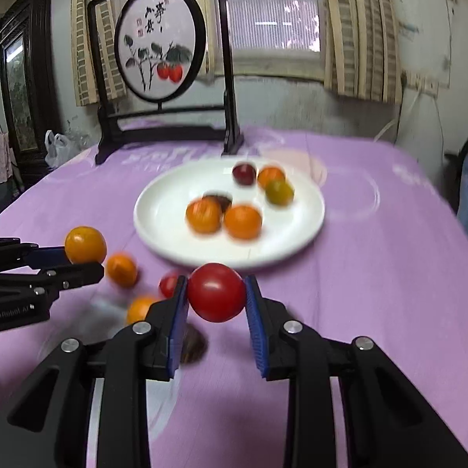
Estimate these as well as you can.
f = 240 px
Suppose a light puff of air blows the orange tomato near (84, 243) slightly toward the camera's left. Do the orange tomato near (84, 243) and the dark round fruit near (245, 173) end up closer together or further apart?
further apart
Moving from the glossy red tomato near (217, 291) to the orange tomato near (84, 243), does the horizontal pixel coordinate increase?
no
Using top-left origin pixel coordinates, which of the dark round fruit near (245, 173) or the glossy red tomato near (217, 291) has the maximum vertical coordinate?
the glossy red tomato
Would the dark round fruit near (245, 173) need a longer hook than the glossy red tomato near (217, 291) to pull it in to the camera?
yes
